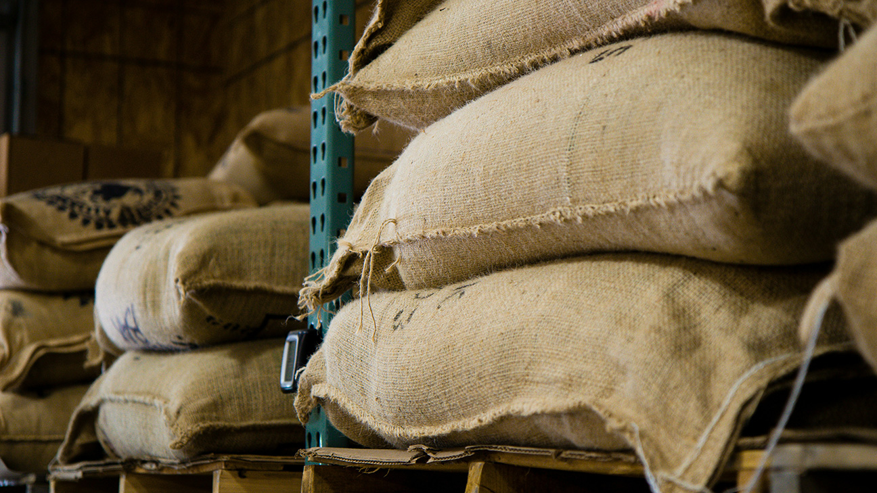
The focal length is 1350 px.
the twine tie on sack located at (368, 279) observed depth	220 centimetres.
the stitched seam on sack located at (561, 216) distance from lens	192 centimetres.
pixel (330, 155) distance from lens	257 centimetres.
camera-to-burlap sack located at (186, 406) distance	265 centimetres.
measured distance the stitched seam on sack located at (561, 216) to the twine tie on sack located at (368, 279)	41 centimetres.
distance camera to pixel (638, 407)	174 centimetres.
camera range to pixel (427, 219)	211 centimetres.
